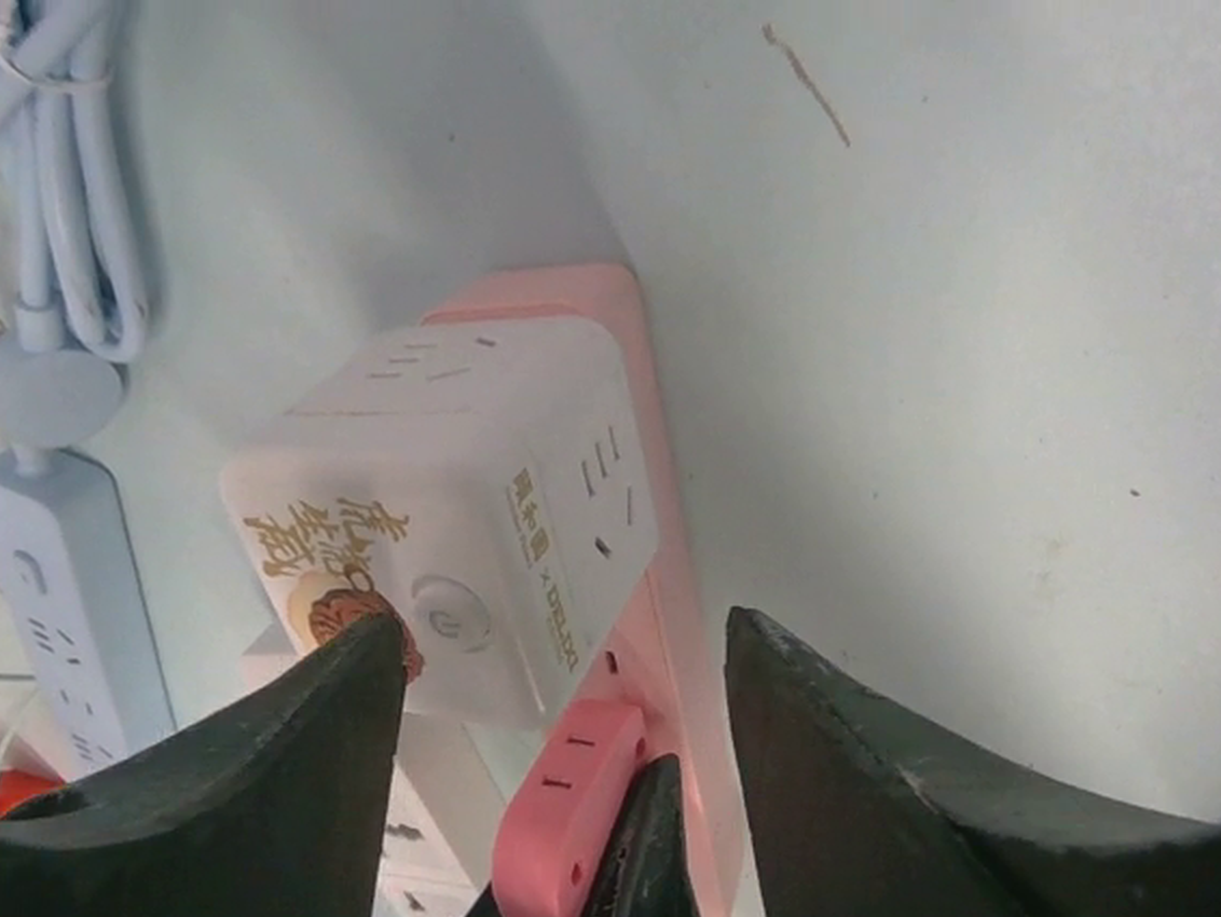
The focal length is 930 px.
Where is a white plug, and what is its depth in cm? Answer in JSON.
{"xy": [441, 497], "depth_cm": 13.9}
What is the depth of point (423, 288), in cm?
22.4
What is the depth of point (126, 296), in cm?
24.1
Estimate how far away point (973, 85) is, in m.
0.154
